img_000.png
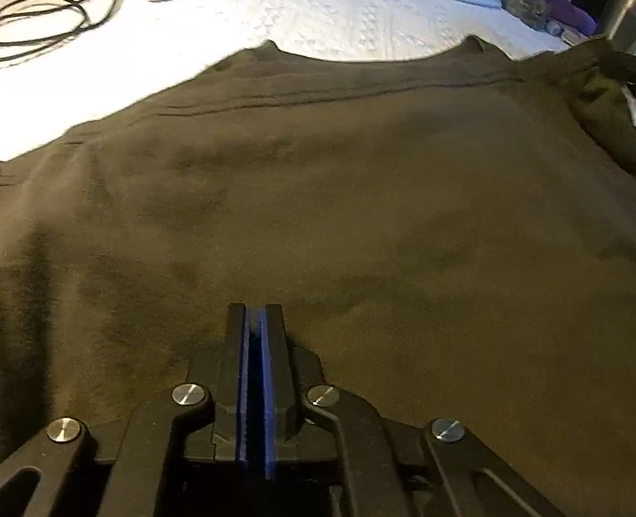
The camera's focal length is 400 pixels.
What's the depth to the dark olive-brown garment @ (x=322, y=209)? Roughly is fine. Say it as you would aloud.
Sixteen centimetres
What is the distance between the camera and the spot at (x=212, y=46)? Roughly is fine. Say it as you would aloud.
Twenty-one centimetres
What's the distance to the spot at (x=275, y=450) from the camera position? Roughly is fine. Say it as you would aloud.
Seven centimetres
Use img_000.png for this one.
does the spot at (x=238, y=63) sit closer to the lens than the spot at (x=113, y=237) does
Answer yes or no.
No
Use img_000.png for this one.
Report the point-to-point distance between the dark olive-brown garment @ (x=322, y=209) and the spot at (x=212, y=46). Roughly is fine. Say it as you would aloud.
Fourteen centimetres
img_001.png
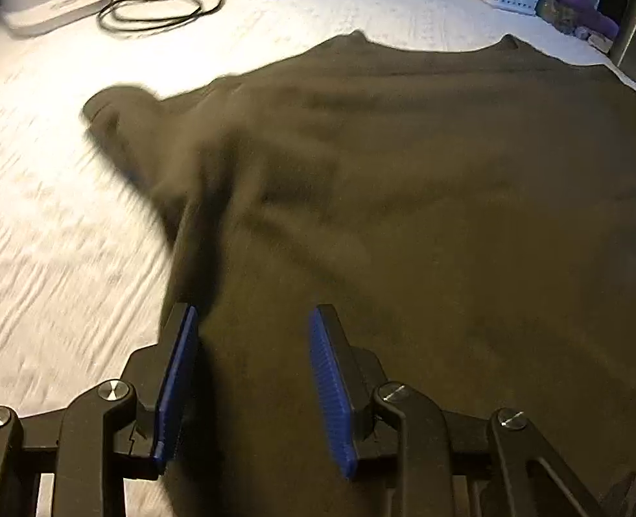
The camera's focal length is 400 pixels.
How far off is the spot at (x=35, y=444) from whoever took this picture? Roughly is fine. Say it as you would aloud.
Six centimetres
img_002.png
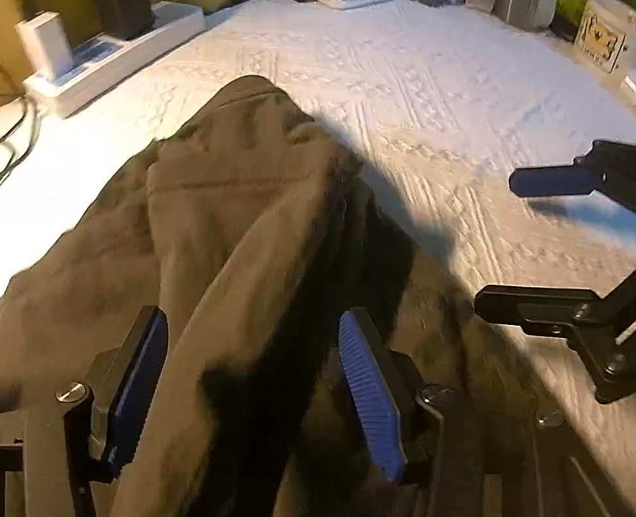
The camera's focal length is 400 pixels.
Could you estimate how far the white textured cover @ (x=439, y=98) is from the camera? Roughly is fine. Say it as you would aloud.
Thirty centimetres
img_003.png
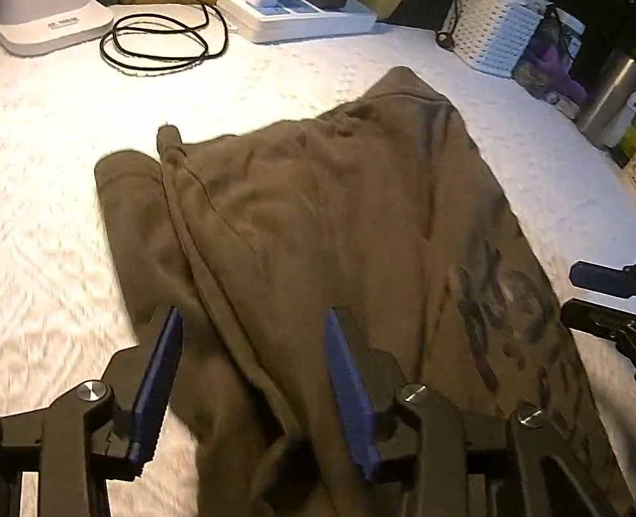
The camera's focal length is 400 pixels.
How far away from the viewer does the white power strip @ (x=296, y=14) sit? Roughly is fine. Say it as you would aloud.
Thirty-three centimetres
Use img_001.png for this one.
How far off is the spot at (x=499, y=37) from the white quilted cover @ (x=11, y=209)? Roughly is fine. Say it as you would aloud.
Forty-five centimetres
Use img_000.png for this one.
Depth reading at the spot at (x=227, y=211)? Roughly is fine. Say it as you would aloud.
Fourteen centimetres
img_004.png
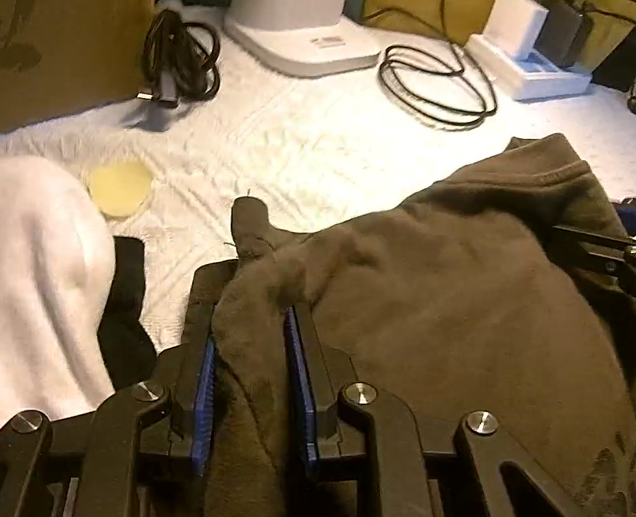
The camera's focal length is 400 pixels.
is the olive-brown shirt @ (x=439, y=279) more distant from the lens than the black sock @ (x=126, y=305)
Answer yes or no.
Yes
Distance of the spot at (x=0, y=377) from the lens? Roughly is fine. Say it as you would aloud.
Eight centimetres
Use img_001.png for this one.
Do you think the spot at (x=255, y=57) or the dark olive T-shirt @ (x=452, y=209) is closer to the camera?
The dark olive T-shirt @ (x=452, y=209)
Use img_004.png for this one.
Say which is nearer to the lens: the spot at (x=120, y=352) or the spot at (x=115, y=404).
The spot at (x=115, y=404)
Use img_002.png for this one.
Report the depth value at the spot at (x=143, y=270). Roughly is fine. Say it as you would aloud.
Nineteen centimetres
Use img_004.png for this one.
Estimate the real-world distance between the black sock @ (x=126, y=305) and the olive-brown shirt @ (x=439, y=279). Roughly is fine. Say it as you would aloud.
Twelve centimetres
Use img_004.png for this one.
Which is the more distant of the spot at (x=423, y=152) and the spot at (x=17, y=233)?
The spot at (x=423, y=152)
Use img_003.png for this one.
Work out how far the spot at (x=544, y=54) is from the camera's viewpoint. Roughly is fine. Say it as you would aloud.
Forty-eight centimetres
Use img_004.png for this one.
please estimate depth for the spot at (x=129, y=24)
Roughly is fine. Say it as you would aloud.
Fifteen centimetres
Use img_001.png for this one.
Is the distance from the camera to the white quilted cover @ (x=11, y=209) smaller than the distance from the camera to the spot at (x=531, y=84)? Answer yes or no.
Yes
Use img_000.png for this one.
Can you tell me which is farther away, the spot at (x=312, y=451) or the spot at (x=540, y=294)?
The spot at (x=540, y=294)
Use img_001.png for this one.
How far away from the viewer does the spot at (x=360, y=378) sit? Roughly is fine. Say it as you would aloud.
Nine centimetres
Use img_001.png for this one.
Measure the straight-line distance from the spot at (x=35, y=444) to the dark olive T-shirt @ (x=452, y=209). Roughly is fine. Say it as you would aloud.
Nineteen centimetres
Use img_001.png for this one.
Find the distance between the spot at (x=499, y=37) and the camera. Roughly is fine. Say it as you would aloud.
Thirty-four centimetres
